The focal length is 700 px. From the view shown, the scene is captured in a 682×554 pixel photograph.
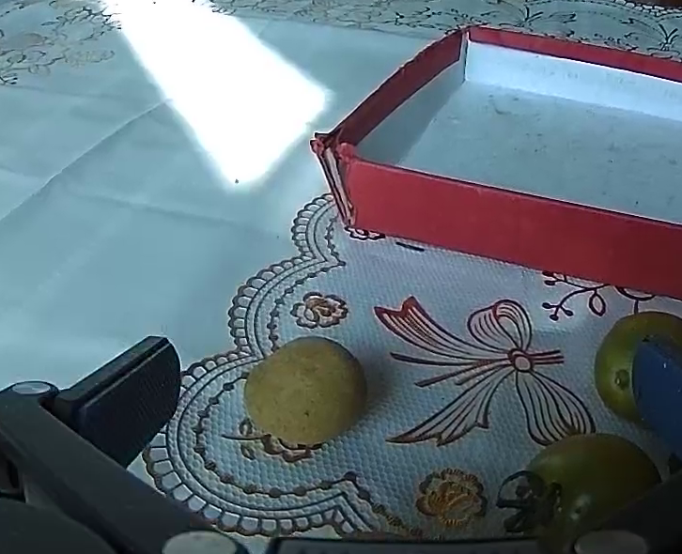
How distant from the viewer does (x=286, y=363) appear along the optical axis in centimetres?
17.5

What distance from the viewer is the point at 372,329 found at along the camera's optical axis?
0.22 meters

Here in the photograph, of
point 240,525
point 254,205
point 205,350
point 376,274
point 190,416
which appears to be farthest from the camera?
point 254,205

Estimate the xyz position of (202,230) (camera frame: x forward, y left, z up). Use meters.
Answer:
(0.266, 0.053, 0.017)

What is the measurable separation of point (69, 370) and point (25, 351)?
0.061 feet

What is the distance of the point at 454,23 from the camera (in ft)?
1.68

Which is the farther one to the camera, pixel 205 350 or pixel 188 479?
pixel 205 350

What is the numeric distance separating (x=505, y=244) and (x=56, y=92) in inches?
10.96

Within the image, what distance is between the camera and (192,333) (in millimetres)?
219

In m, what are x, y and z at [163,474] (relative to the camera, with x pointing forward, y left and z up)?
(0.174, 0.046, -0.052)

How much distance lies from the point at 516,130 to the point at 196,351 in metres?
0.21

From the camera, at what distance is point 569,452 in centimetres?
15.0

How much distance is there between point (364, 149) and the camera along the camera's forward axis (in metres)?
0.29

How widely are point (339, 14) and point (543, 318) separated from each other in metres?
0.38

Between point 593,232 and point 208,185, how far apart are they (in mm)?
159

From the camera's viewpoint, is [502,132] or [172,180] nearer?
[172,180]

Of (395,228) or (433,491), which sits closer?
(433,491)

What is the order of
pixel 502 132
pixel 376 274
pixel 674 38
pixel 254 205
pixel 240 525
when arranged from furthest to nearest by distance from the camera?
pixel 674 38 > pixel 502 132 > pixel 254 205 > pixel 376 274 > pixel 240 525

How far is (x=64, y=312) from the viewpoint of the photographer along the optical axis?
22.4 centimetres

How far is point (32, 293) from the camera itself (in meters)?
0.23

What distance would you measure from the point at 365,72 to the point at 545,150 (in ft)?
0.44

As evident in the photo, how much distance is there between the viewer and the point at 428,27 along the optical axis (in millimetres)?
495

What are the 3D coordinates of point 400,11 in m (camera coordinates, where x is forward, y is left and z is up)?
(0.543, -0.047, 0.215)
